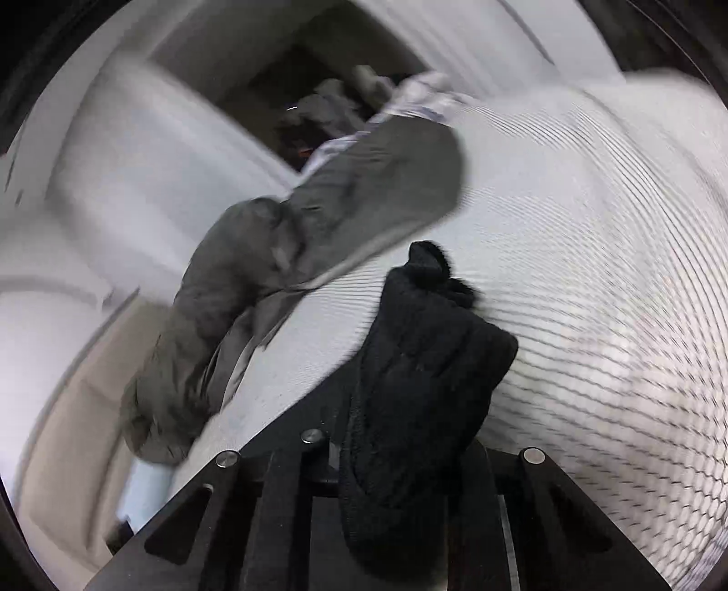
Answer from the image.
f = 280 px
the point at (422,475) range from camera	6.3 cm.
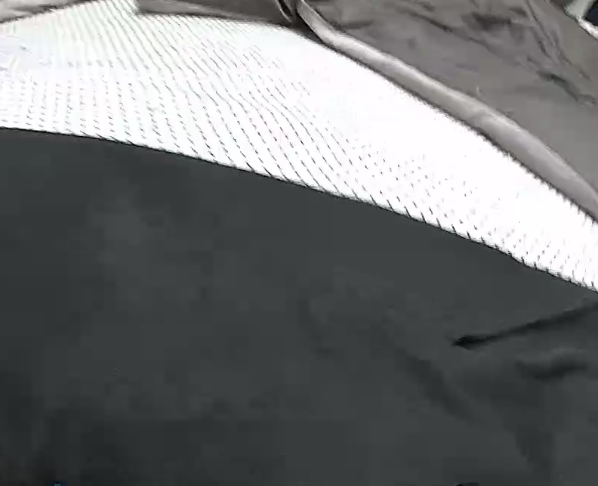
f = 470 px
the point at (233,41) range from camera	45.2 cm.
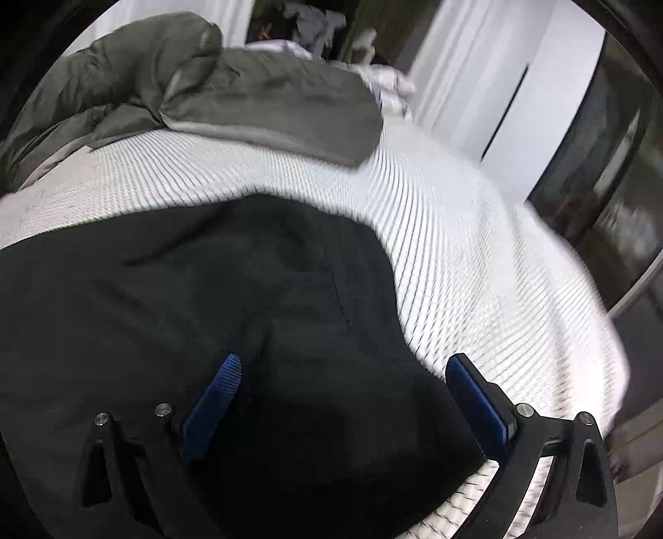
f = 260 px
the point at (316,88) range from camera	55.5 cm.
